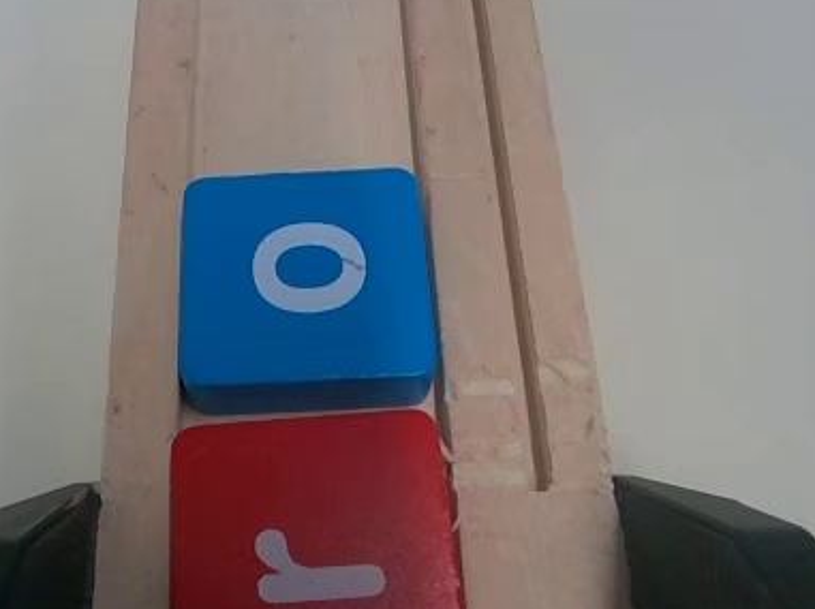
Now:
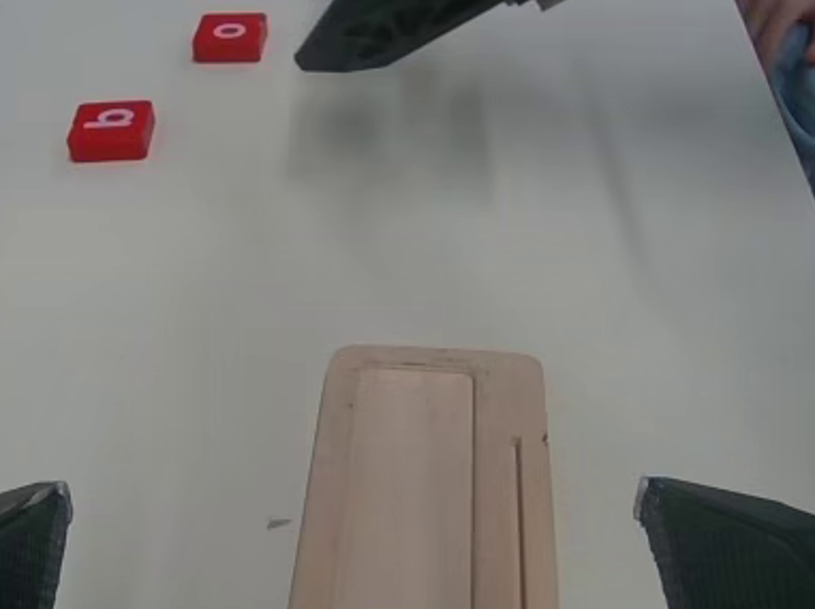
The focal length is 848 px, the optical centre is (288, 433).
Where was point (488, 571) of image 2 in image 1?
[434, 72]
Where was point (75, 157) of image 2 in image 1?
out of view
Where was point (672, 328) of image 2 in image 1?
out of view
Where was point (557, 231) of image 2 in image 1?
out of view
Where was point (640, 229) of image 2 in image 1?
out of view
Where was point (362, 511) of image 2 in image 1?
[225, 13]
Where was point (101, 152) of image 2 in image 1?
out of view
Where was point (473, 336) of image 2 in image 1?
out of view
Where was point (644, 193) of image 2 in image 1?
out of view
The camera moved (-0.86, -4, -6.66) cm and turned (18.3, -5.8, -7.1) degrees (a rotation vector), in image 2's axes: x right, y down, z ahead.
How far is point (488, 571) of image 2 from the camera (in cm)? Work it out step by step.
Same point in image 1: (434, 72)
Lens distortion: small
Corrected for the turn = (434, 72) rotated by (-18.3, 5.8, 7.1) degrees = (536, 382)
Disparity in y = 382 - 571 = -189 px
Pixels from centre = 382 - 433 = -51 px
Depth = (focal length · move down - pixels from centre · move ahead) / disparity = (848 · (-4) - (-51) · (-6.66)) / (-189) = (-3392 - 339.66) / (-189) = -3731.66 / (-189) = 19.7 cm
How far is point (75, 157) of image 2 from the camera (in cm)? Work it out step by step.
Same point in image 1: out of view, so can't triangulate
Estimated depth ≈ 32.7 cm
